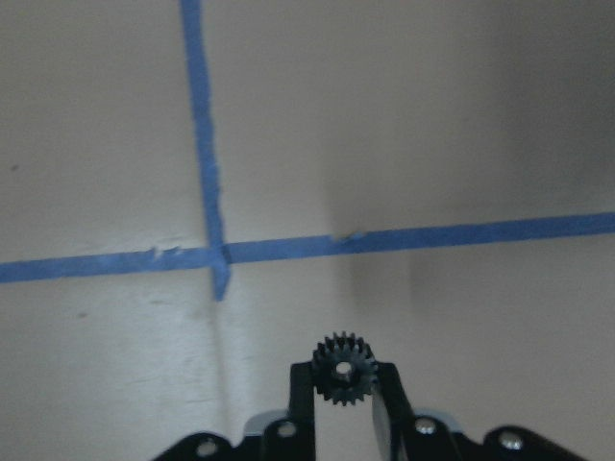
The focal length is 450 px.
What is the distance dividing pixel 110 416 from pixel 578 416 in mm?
230

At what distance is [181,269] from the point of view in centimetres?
21.6

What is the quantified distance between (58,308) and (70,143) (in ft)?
0.264

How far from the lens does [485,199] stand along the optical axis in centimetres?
21.1

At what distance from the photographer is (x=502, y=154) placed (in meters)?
0.209

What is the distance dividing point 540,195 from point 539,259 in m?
0.031

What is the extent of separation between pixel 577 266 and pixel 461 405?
8.7cm

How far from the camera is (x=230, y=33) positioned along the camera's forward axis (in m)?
0.207

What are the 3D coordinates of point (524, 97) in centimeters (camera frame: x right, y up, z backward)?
(10.0, 6.2, -20.7)

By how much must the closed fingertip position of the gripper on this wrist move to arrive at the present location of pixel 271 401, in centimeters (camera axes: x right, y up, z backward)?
(-3.0, -2.7, -5.9)

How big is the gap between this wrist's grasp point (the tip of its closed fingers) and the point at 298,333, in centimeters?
6.0

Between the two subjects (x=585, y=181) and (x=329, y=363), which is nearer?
(x=329, y=363)

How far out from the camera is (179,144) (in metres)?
0.212

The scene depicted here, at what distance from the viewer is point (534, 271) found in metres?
0.213

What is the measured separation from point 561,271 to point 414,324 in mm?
74

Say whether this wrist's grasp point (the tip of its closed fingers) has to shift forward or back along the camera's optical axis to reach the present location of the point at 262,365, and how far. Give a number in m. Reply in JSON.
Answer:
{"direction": "forward", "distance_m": 0.058}

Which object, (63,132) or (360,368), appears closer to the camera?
(360,368)

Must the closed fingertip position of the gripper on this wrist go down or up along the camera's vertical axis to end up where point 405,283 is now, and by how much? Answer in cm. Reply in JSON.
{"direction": "up", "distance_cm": 3.2}

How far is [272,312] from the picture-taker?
0.216m

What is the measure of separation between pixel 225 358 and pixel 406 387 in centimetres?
9.0

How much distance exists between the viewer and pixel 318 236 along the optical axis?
0.700ft

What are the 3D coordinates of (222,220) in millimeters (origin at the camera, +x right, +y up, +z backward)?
(-42, 5, -214)

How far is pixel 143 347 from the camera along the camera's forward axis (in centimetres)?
21.9

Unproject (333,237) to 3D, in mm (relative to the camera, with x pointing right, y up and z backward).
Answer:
(12, -3, -213)

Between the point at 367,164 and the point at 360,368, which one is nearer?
the point at 360,368
